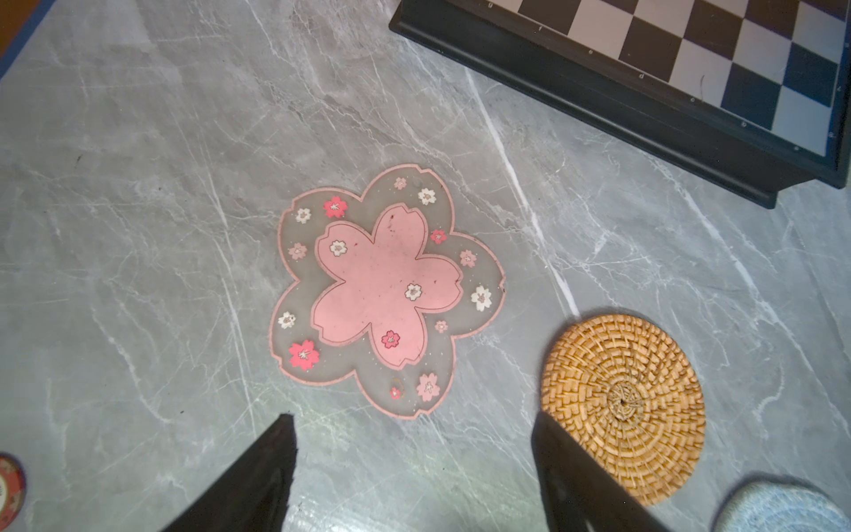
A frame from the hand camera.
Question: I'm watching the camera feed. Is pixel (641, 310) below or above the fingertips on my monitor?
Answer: Pixel (641, 310) appears above the fingertips in the picture.

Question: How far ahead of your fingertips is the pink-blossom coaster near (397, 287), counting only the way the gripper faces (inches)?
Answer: 4.2 in along the approach axis.

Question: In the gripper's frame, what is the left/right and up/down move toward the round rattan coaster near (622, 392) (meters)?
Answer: The gripper should go 0.134 m to the right and 0.067 m down.

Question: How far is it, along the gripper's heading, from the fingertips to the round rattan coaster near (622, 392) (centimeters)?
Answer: 7.1 cm more.

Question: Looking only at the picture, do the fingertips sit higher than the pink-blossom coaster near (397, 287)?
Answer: No.

